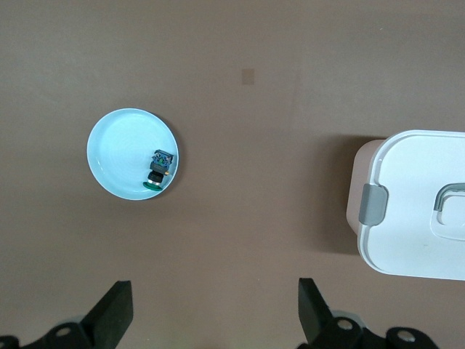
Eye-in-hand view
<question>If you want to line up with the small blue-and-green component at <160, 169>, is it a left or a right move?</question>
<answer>Left</answer>
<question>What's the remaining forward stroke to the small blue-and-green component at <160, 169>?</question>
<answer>396mm</answer>
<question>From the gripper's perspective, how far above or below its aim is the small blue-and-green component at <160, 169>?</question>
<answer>44mm up</answer>
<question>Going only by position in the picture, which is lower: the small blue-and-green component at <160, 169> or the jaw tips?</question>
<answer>The jaw tips</answer>
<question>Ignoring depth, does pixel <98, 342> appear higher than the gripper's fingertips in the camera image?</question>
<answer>No</answer>
